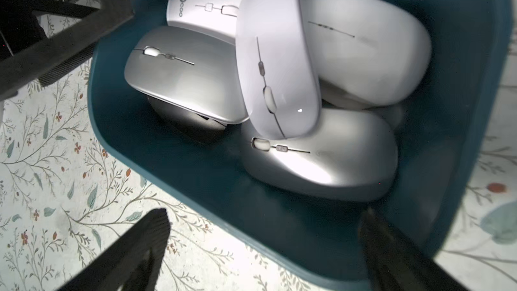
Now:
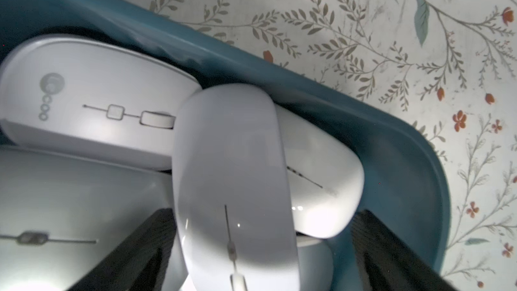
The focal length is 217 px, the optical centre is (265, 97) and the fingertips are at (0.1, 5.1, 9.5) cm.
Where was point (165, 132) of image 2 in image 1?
[234, 19]
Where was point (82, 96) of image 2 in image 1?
[194, 0]
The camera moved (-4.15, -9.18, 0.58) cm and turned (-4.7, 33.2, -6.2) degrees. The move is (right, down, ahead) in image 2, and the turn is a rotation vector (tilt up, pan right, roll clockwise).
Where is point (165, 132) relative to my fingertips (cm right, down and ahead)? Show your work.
Match in image 1: (234, 19)
Lens distortion: small
Corrected for the turn = (234, 19) rotated by (4.7, -33.2, 6.2) degrees = (84, -43)
Parallax in y = -43 - 132 = -175 px
Pixels from centre = -43 - 97 = -140 px
Depth = (focal length * move down - pixels from centre * move ahead) / parallax = (217 * (-9.18) - (-140) * 0.58) / (-175) = (-1992.06 - (-81.2)) / (-175) = -1910.86 / (-175) = 10.9 cm
Right of the camera = (x - centre x) * depth / focal length = (165 - 265) * 10.9 / 217 = -5.0 cm
Down from the camera = (y - centre y) * depth / focal length = (132 - 97) * 10.9 / 217 = 1.8 cm
From the fingertips = (right, down, depth) - fingertips = (-5.0, 1.8, 10.9) - (0.1, 5.1, 9.5) = (-5.1, -3.3, 1.4) cm
Would the fingertips close on that exact spot? no
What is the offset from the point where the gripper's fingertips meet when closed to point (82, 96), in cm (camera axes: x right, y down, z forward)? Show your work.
Match in image 1: (194, 0)
Lens distortion: small
Corrected for the turn = (194, 0) rotated by (4.7, -33.2, 6.2) degrees = (5, -101)
Parallax in y = -101 - 96 = -197 px
Pixels from centre = -101 - 97 = -198 px
Depth = (focal length * move down - pixels from centre * move ahead) / parallax = (217 * (-9.18) - (-198) * 0.58) / (-197) = (-1992.06 - (-114.84)) / (-197) = -1877.22 / (-197) = 9.5 cm
Right of the camera = (x - centre x) * depth / focal length = (82 - 265) * 9.5 / 217 = -8.0 cm
Down from the camera = (y - centre y) * depth / focal length = (96 - 97) * 9.5 / 217 = 0.0 cm
From the fingertips = (right, down, depth) - fingertips = (-8.0, 0.0, 9.5) - (0.1, 5.1, 9.5) = (-8.1, -5.1, 0.0) cm
Would the fingertips close on that exact spot? no
